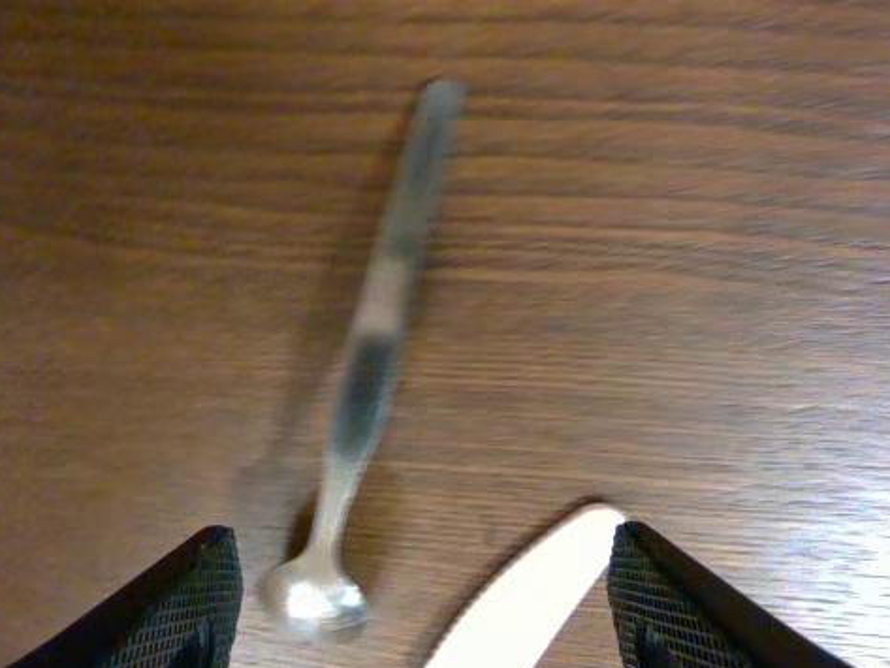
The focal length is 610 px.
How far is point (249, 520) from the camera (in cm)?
15.5
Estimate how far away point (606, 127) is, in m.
0.119
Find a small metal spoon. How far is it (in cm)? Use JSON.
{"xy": [311, 595], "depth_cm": 16.0}
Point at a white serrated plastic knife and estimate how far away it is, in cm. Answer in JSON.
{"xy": [495, 640], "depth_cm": 15.7}
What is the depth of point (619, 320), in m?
0.130
